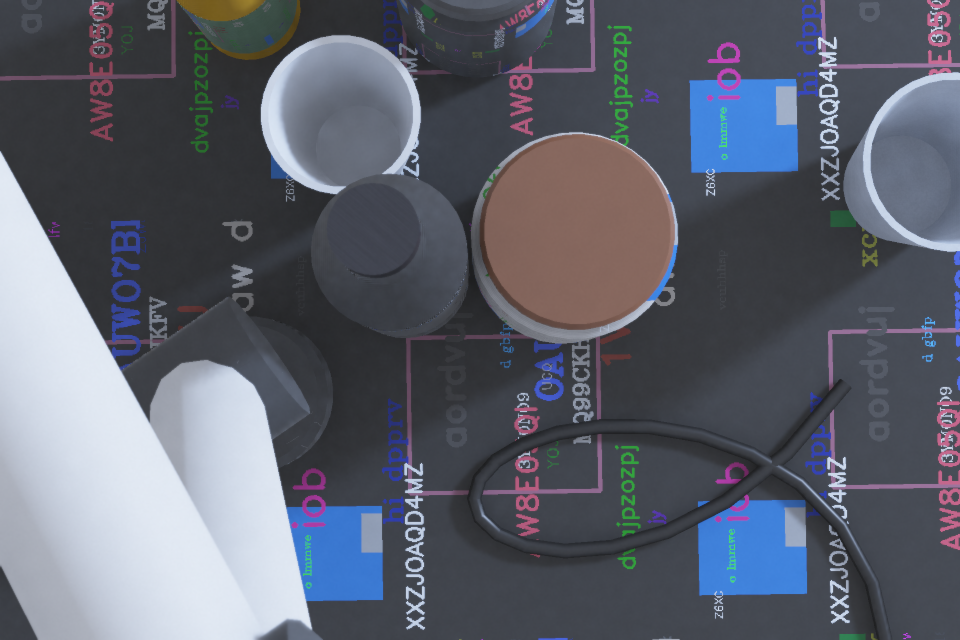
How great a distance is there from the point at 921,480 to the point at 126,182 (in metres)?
0.399

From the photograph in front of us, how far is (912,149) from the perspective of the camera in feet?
2.441

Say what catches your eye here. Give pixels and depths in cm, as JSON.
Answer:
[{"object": "cup", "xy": [340, 112], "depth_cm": 74.4}]

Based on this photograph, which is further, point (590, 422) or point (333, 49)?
point (590, 422)

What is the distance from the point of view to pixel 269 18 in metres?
0.693

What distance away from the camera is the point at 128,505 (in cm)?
32.4

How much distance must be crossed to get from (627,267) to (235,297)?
210mm

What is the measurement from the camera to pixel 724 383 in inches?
29.29

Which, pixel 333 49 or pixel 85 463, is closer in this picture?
pixel 85 463

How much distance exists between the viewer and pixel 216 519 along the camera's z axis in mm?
424

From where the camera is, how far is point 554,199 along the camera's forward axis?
62.8 cm

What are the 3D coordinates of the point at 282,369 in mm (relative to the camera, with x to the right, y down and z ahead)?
(-76, 19, 609)

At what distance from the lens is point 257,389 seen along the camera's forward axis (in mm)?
576

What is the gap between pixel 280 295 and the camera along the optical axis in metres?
0.745

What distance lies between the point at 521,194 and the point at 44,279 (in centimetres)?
30.8

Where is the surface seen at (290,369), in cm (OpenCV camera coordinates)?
(-8.5, 2.2, 70.9)

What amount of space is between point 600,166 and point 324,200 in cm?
16.9

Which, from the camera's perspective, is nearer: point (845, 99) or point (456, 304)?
point (456, 304)
